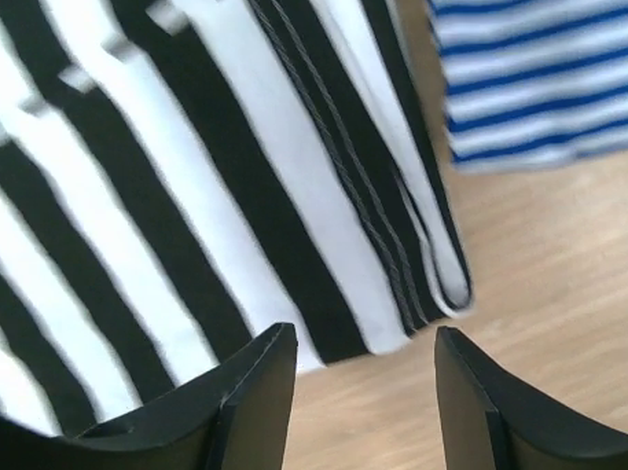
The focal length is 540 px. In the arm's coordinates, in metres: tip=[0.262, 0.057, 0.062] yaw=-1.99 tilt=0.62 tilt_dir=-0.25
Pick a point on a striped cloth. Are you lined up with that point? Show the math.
Striped cloth: at (581, 51)
Where the gripper would land, going straight down: (379, 288)
Error right in the image ≈ 0.055 m
Error up in the image ≈ 0.077 m
Image right, in the arm's axes = (cos(yaw), sin(yaw)) = (cos(-1.99), sin(-1.99)) = (-0.407, -0.913)
Image up, in the arm's axes = (-sin(yaw), cos(yaw)) = (0.913, -0.407)
Move = error right × image right + error up × image up = 0.055 × (-0.407, -0.913) + 0.077 × (0.913, -0.407) = (0.048, -0.082) m
Target = tip + move = (0.262, 0.057) + (0.048, -0.082) = (0.310, -0.025) m
Distance to move = √(0.048² + (-0.082)²) = 0.095 m
Lined up (within 0.02 m)? 0.095 ≥ 0.02, so no
